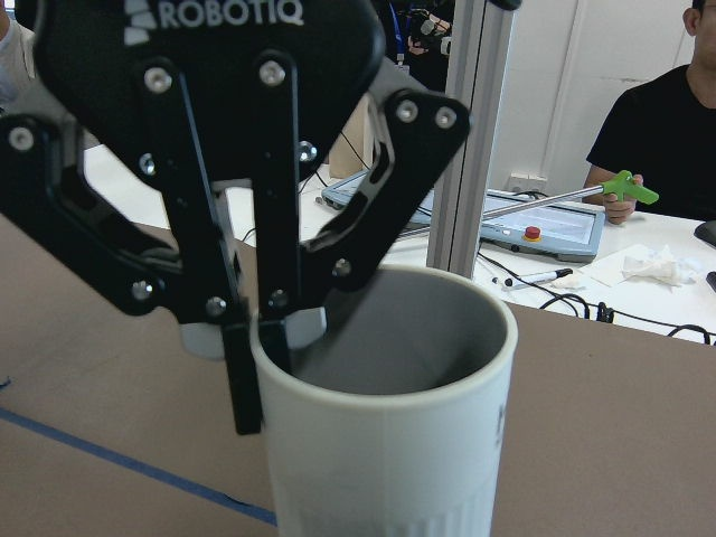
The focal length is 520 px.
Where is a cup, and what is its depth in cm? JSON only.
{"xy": [380, 448], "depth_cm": 13.6}
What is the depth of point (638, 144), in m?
1.39
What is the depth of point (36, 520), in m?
0.41
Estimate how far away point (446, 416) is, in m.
0.14
